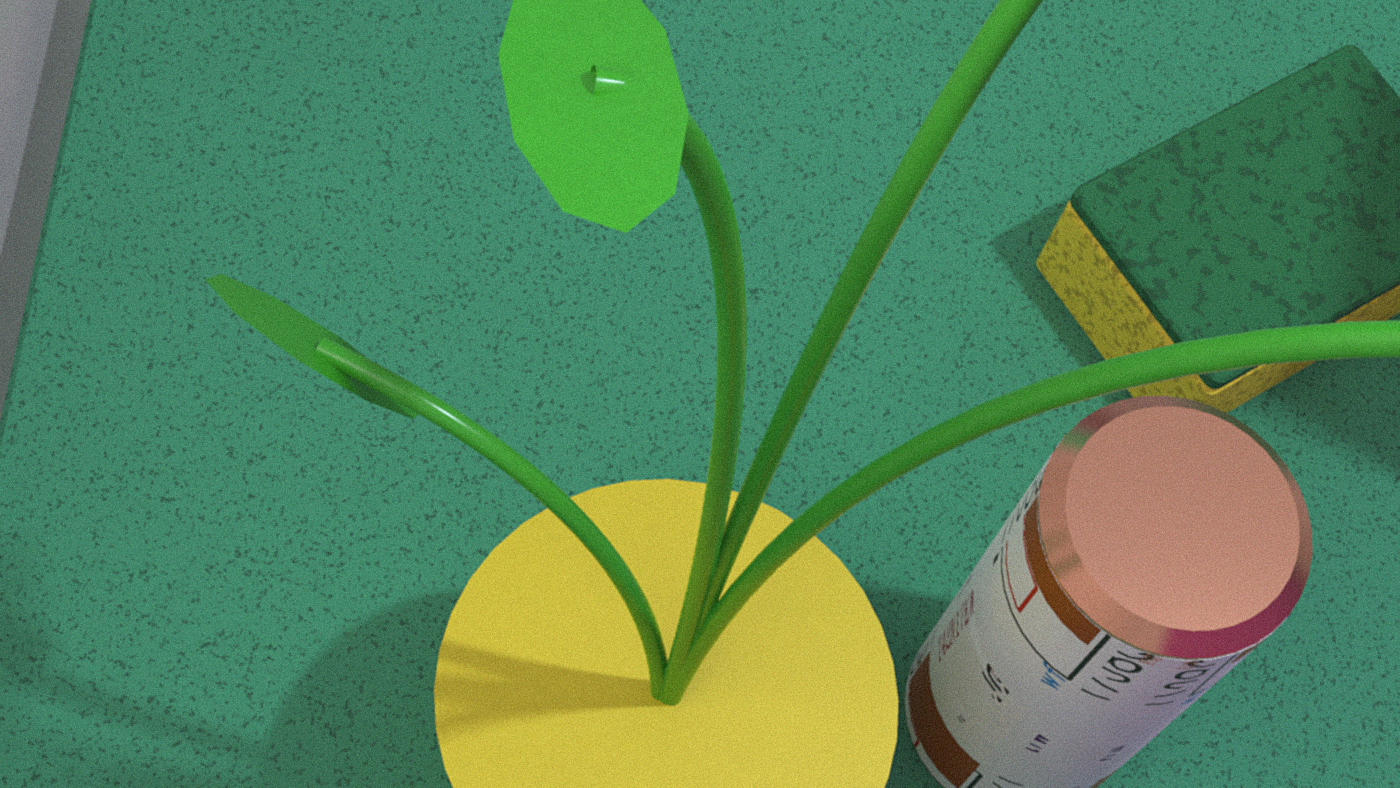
A string stretched from the sponge near (1242,227) to the can near (1110,598) would measure 7.0 inches.
distance from the spot at pixel (511,514) to the spot at pixel (1325,223) is roughly 8.6 inches
Looking through the camera, the sponge near (1242,227) is about 21.4 inches away.
The scene depth at the can near (1110,598) is 15.7 inches.
The camera sees the spot at pixel (479,352) at a depth of 21.7 inches.
The nearer to the camera, of the spot at pixel (1325,223) and the spot at pixel (693,494), is the spot at pixel (693,494).
The straight-line distance between the spot at pixel (693,494) and the spot at pixel (346,589) is 4.4 inches.
